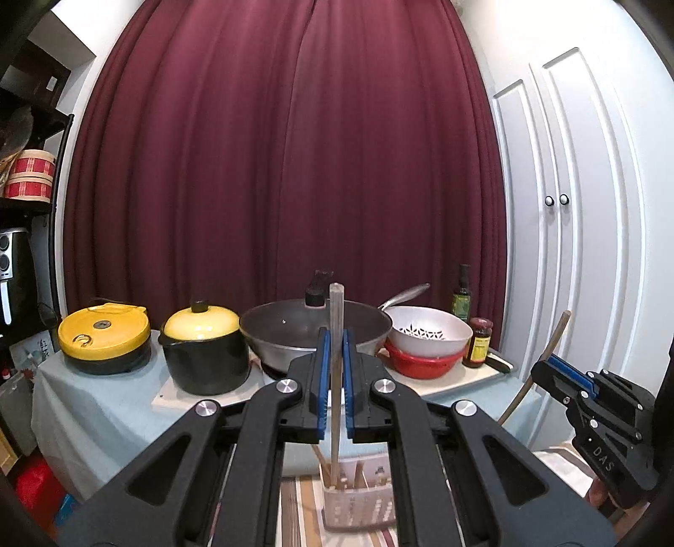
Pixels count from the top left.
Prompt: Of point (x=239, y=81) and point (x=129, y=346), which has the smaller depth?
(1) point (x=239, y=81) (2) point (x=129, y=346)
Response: 2

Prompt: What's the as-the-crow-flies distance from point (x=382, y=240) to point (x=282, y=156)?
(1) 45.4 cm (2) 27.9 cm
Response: 1

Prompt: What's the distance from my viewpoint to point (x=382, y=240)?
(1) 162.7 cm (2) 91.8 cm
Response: 2

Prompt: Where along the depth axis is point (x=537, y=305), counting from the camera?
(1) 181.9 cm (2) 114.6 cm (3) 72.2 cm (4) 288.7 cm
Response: 3

